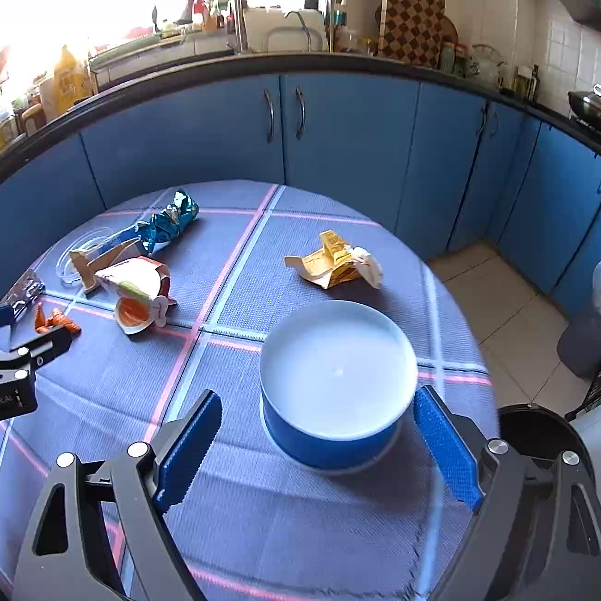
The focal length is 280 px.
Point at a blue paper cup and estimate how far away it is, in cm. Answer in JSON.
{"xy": [336, 375], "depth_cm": 12.0}
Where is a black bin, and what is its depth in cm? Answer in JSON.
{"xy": [539, 430], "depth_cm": 22.4}
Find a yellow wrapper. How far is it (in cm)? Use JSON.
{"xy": [336, 263], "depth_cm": 20.9}
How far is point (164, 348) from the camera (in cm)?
18.3
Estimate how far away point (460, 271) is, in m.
1.142
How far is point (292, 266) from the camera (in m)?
0.219
